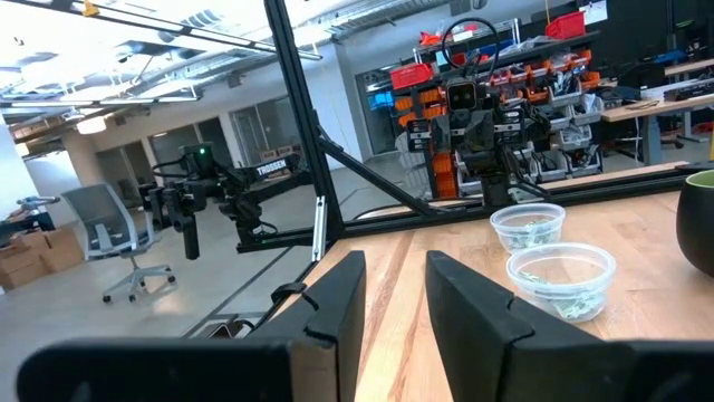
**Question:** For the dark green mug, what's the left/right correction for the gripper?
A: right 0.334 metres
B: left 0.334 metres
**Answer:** A: right 0.334 metres

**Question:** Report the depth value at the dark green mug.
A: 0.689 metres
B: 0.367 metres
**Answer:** B: 0.367 metres

